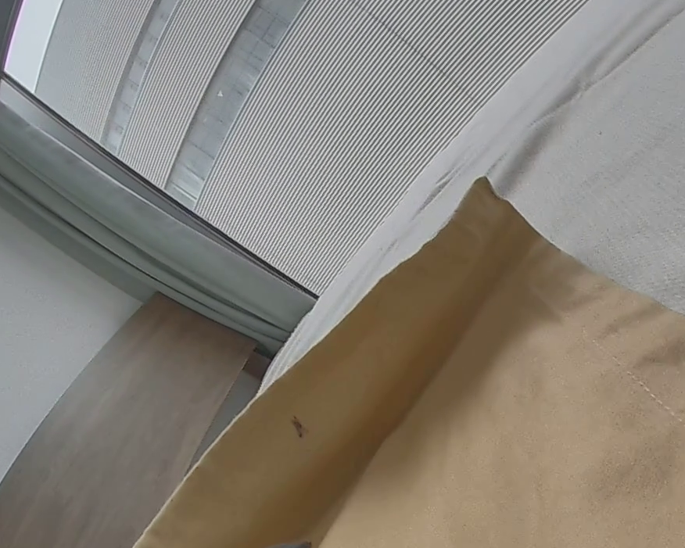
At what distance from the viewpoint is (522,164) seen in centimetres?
26.9

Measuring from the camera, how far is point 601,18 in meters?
0.40

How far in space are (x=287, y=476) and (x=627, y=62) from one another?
32.3 cm

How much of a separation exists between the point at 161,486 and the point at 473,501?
3.622 ft

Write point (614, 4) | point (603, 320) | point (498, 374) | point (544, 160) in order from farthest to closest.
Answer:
point (614, 4) → point (544, 160) → point (498, 374) → point (603, 320)

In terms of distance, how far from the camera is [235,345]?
4.613ft

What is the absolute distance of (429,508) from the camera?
108mm

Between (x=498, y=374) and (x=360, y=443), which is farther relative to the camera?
(x=360, y=443)

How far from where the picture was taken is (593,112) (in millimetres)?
216

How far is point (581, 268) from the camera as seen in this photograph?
0.12 metres

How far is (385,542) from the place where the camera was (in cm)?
11.6

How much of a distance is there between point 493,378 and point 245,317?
4.294 ft

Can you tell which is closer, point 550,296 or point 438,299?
point 550,296

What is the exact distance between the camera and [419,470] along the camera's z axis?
5.03 inches

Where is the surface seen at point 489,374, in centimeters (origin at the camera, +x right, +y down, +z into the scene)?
(4.8, 3.4, 12.8)

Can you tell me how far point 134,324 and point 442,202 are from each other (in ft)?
3.85

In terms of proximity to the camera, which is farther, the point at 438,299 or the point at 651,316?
the point at 438,299

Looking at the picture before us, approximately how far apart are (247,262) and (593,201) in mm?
1246

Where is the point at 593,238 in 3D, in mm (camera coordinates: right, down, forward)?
(92, -16, 134)

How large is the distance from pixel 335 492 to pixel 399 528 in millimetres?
59

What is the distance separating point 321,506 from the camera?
168mm

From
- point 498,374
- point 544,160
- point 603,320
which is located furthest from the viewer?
point 544,160

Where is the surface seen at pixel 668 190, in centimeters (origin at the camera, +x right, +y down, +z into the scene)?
(10.8, -3.4, 11.0)
